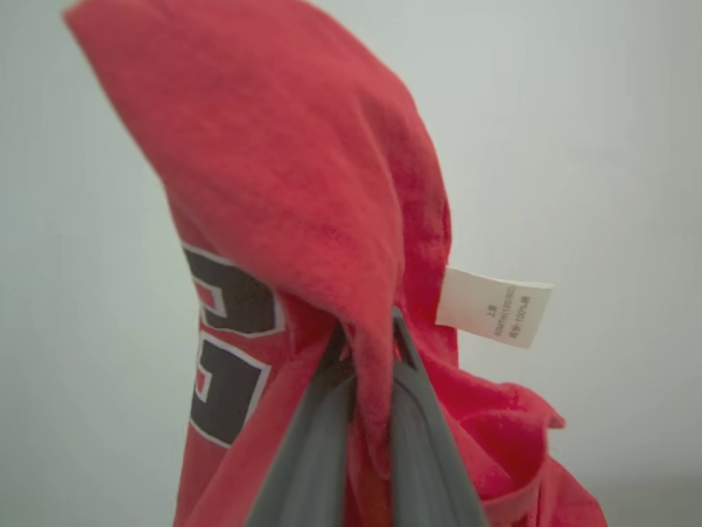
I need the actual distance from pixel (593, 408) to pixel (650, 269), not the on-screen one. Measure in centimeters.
25.3
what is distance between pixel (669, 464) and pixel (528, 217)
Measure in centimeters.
51.6
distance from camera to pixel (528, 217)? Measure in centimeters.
53.0
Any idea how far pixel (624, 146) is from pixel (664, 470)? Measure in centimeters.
56.0
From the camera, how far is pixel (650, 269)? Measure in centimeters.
54.5
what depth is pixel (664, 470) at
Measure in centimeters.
53.7
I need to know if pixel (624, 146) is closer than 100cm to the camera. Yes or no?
yes
